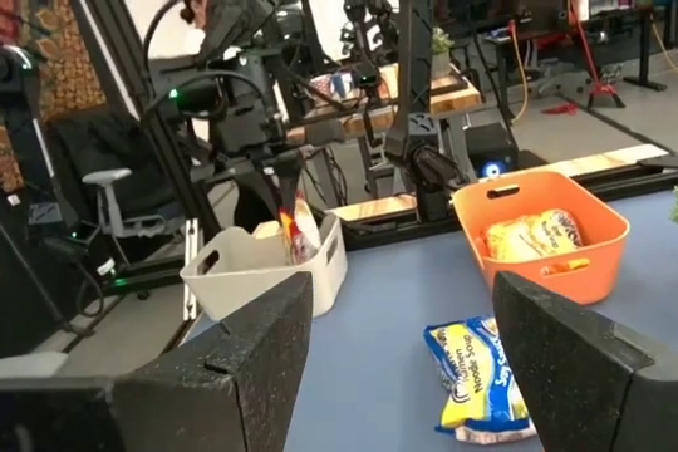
- sideways and vertical correction to aim the gripper at the blue-and-yellow noodle packet? Round it. Spell it out.
- three inches right, seven inches down
- I need the approach-axis distance from the fingertips to the blue-and-yellow noodle packet. Round it. Spell it out.
- five inches
